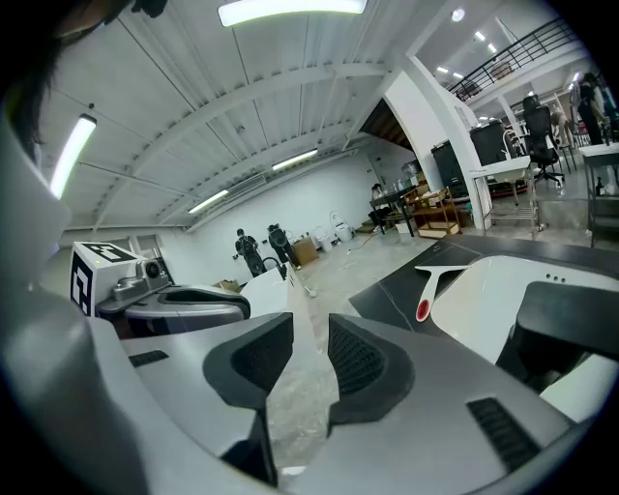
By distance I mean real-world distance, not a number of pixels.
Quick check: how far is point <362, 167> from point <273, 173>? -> 3.0 meters.
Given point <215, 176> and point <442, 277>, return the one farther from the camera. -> Point <215, 176>.
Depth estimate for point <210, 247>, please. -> 4.3 meters.
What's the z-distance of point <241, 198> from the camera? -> 4.0 meters.
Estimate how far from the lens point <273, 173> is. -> 4.1 meters.
